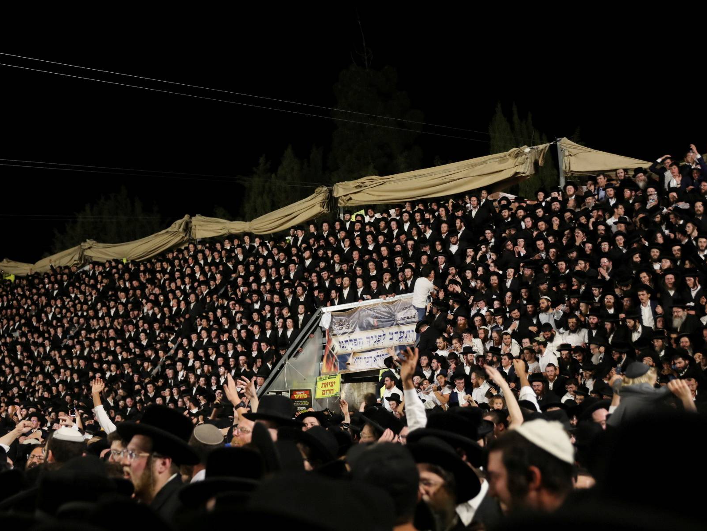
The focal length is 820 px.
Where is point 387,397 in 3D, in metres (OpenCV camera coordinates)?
(0.49, 1.86, 11.54)

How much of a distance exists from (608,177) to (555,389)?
5391 millimetres

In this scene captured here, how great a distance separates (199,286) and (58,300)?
7.35m

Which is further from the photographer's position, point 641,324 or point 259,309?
point 259,309

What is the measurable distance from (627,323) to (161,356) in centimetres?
1247

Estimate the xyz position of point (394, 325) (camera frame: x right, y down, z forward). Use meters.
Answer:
(0.77, 1.13, 15.37)

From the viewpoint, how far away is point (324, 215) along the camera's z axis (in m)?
20.8

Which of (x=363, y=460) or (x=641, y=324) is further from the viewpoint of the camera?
(x=641, y=324)

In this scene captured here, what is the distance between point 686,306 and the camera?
33.7ft

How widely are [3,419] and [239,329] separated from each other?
5.03 m

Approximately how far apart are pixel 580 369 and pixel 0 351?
2110 cm

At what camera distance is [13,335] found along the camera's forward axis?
2617 centimetres

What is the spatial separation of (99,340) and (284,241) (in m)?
5.78

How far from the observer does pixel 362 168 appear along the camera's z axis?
37935mm

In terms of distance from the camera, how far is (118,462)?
15.0 feet

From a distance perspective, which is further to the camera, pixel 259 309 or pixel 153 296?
pixel 153 296

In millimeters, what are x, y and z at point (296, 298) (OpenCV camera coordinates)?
(-1241, 719, 17707)

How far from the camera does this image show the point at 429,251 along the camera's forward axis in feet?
51.6

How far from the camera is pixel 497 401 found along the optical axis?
885 cm

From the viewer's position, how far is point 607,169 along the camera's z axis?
15231 mm

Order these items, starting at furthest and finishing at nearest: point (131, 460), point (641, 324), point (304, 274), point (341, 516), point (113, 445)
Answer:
point (304, 274)
point (641, 324)
point (113, 445)
point (131, 460)
point (341, 516)

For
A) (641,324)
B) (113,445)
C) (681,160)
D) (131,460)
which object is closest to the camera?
(131,460)

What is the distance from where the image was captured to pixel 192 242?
23.8 m
